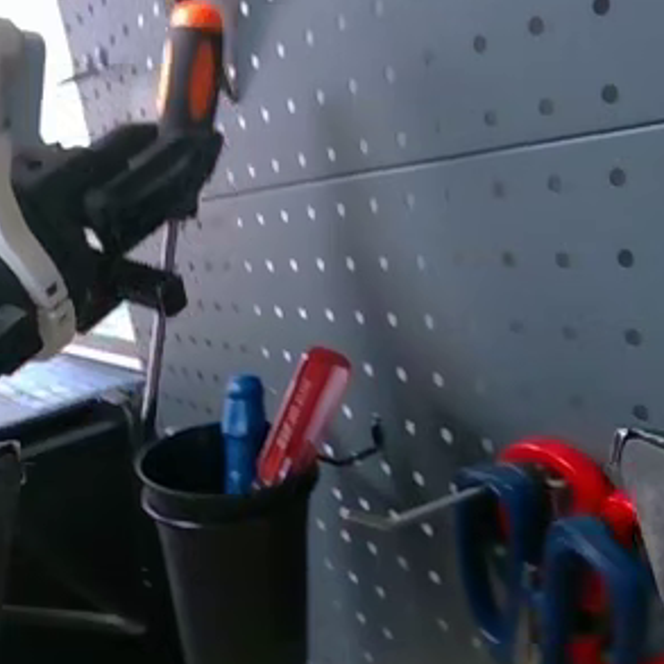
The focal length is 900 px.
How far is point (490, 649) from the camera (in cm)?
36.8
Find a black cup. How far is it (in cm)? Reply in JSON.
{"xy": [234, 549], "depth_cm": 39.5}
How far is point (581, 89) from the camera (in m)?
0.258
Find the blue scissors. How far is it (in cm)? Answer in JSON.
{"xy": [526, 549], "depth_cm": 30.5}
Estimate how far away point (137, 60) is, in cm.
52.3
